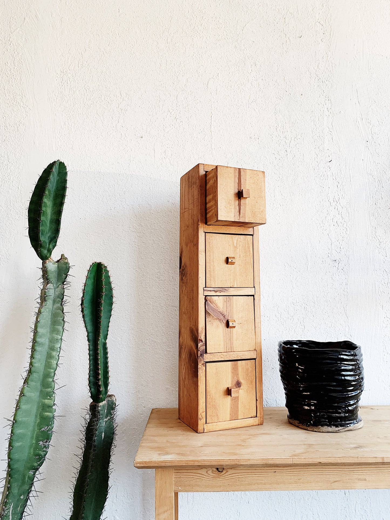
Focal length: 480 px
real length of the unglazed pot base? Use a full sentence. The object referred to as the unglazed pot base is roughly 14.0 cm long.
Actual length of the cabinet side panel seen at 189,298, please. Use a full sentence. In the real world, the longest dimension of the cabinet side panel seen at 189,298 is about 52.0 cm.
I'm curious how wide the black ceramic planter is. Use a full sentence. The physical width of the black ceramic planter comes out to 15.7 cm.
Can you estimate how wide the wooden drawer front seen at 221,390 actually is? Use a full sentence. The wooden drawer front seen at 221,390 has a width of 9.8 cm.
